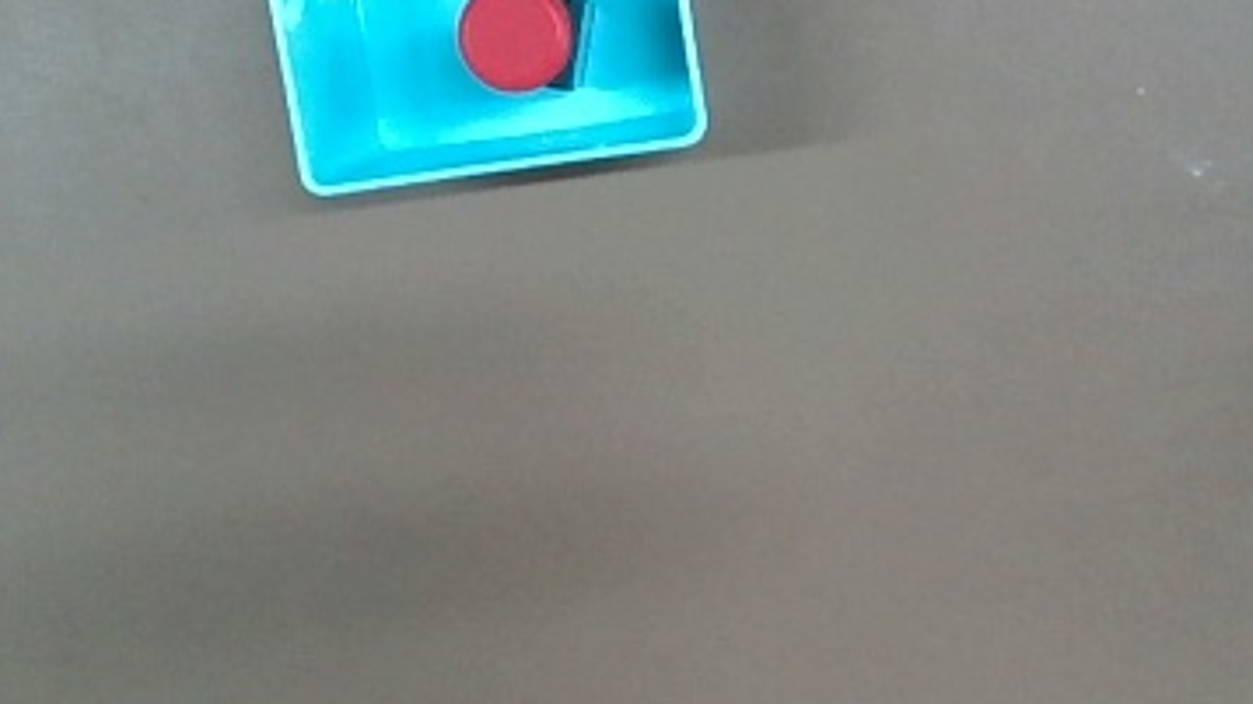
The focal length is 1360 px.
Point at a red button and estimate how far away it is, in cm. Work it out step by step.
Location: (512, 33)
Opposite edges: (460, 35), (575, 35)
Span in pixels = 575 - 460 = 115 px
Actual span ≈ 3.9 cm
Depth = focal length × actual span / span in pixels = 1360 × 3.9 / 115 = 46.1 cm
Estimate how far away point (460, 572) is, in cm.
56.7
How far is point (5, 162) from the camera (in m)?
0.55
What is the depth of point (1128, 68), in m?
0.53
